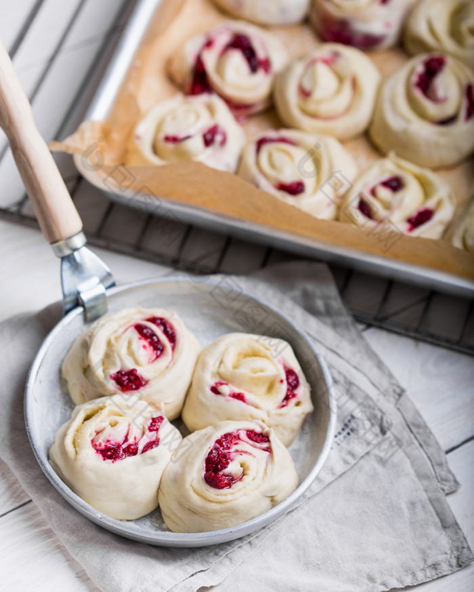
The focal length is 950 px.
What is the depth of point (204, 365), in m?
0.616
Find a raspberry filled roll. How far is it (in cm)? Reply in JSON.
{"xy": [225, 477], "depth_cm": 55.9}
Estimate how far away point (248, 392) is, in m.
0.605
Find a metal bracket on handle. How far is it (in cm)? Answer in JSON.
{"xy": [82, 277], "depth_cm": 62.3}
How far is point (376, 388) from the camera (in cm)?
66.0
